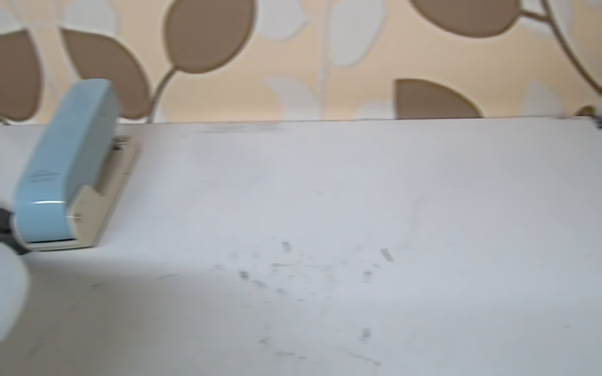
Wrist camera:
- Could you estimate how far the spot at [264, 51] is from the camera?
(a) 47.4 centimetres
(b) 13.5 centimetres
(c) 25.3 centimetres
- (a) 47.4 centimetres
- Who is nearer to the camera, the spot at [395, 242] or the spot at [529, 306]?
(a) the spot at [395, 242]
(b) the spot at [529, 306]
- (b) the spot at [529, 306]
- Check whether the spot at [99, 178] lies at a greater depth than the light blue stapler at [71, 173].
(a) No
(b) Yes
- (b) Yes
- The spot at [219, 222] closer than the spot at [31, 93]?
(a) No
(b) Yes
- (b) Yes
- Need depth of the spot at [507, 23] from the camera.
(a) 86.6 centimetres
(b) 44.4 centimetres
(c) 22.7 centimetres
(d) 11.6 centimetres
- (b) 44.4 centimetres
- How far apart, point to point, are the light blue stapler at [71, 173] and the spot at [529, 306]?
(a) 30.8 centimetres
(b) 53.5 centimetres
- (a) 30.8 centimetres
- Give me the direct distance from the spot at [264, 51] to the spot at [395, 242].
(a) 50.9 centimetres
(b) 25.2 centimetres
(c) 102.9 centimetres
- (b) 25.2 centimetres
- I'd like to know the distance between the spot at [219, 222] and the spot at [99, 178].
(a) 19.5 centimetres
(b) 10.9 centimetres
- (b) 10.9 centimetres
